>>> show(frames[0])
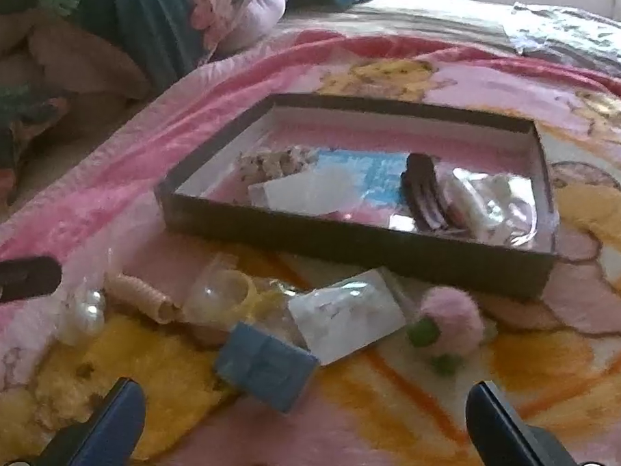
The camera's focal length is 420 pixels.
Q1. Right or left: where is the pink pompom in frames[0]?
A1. Right

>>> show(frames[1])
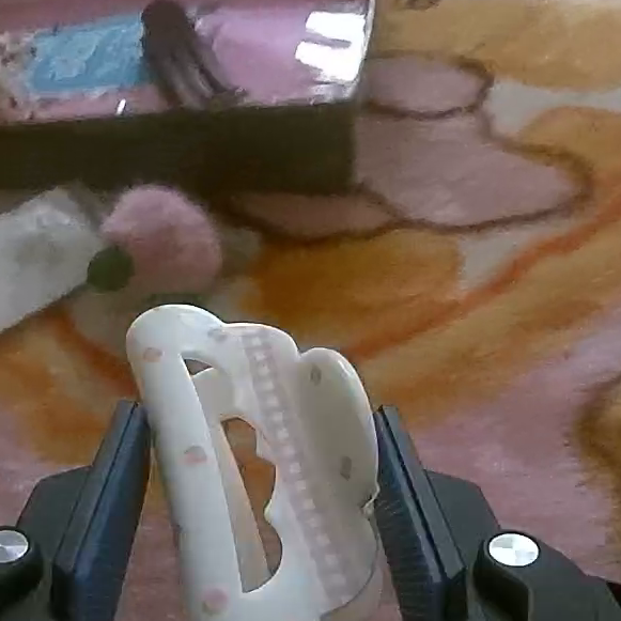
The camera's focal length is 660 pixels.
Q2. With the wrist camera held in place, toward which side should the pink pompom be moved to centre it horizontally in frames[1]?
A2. Right

